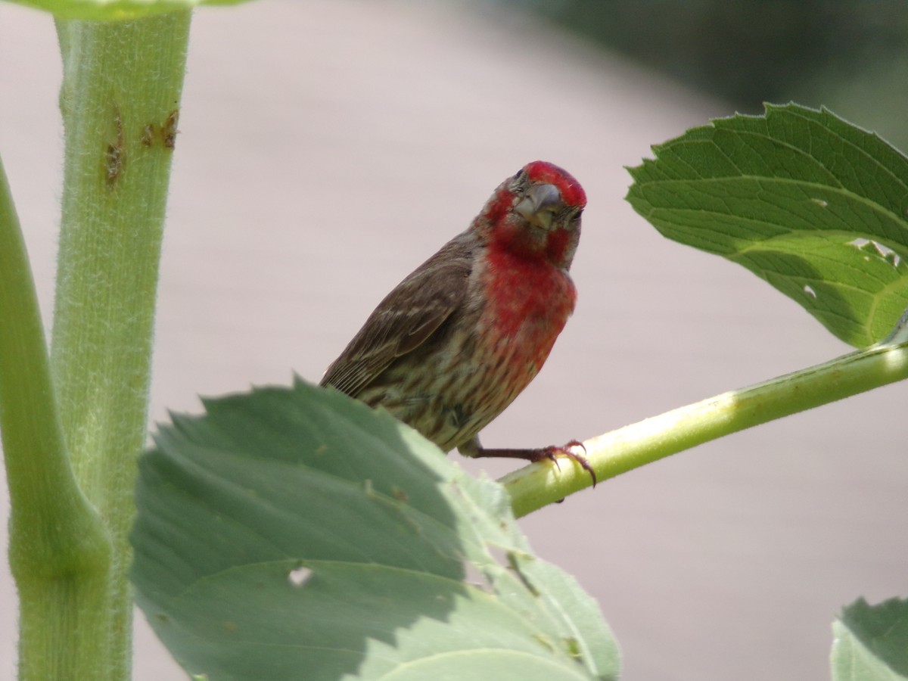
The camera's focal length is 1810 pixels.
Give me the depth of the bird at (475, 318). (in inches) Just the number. 18.9
